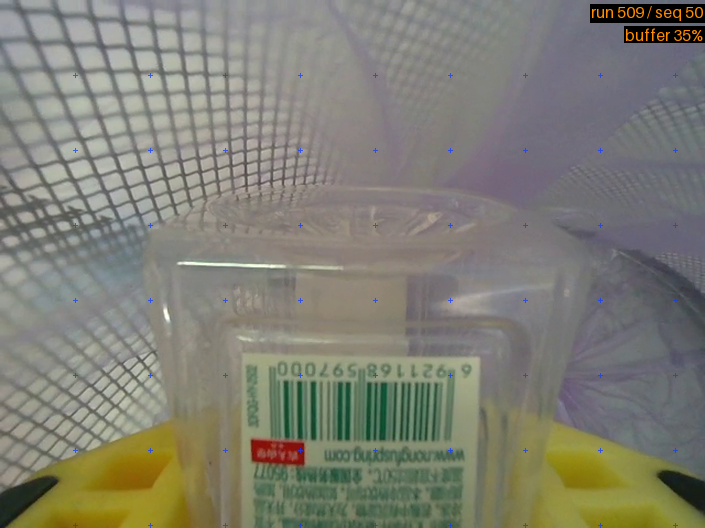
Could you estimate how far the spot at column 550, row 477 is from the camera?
6.2 cm

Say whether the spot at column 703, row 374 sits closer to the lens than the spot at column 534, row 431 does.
No

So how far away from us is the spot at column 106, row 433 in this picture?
21.0 cm

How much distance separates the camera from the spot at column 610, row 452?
6.8 cm

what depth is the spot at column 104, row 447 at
7.2 cm

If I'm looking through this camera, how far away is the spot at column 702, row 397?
22.8 cm

